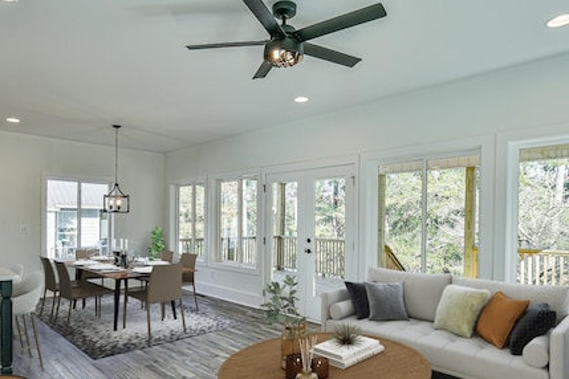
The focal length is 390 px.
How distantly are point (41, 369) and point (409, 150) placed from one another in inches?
171

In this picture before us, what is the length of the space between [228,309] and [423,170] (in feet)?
11.0

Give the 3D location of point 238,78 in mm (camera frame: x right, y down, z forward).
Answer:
(-493, -1110, 4035)

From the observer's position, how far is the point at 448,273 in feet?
13.6

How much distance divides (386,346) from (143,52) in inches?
120

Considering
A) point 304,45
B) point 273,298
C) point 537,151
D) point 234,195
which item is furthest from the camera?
point 234,195

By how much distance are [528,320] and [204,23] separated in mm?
3187

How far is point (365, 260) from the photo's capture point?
15.8 ft

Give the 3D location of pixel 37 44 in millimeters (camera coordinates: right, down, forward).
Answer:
(-2003, -1172, 3052)

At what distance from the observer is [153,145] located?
7156mm

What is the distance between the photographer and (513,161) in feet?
13.3

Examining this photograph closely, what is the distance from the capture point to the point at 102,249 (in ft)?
22.6

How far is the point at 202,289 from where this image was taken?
22.8ft

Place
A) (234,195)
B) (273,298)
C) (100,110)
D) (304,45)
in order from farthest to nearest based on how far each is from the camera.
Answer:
(234,195) > (100,110) > (304,45) > (273,298)

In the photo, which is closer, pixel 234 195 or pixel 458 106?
pixel 458 106

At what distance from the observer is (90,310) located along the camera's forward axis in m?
5.25

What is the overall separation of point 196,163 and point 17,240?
3.32m

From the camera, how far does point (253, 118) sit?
560 centimetres

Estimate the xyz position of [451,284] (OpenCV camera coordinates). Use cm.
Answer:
(154, 90, 377)

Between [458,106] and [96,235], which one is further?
[96,235]

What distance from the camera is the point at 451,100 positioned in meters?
4.35

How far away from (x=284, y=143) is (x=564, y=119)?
322 cm

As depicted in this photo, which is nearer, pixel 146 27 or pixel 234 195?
pixel 146 27
